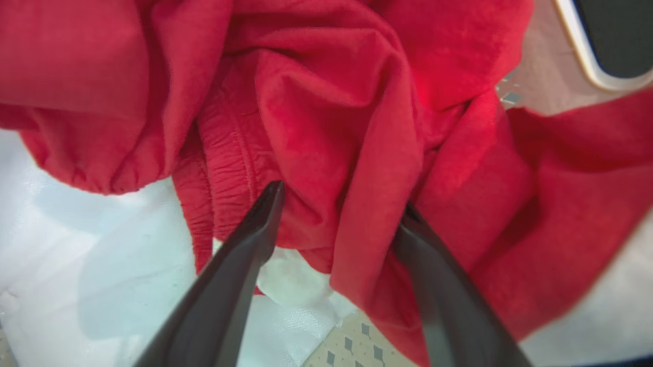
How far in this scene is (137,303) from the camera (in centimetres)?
13.2

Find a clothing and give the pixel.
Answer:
[316,102]

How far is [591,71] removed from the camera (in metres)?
0.093

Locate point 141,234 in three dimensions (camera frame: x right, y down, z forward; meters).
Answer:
(-0.104, 0.033, 0.135)

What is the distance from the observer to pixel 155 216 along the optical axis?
5.33 inches

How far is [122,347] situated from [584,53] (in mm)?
255

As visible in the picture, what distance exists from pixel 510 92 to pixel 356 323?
0.498 feet

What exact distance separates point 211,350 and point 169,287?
10.6cm

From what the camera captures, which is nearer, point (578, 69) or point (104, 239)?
point (578, 69)

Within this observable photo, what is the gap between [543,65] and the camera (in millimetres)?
105

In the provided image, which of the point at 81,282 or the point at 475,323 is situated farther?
the point at 81,282

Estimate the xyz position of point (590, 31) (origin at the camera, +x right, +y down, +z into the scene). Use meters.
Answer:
(0.100, -0.055, 0.088)

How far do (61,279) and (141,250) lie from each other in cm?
4.0

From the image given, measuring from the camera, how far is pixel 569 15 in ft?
0.290

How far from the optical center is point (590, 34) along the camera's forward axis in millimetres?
88

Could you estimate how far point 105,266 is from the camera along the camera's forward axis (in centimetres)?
13.0

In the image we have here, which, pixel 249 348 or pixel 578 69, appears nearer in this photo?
pixel 578 69

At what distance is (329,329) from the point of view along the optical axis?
0.152m
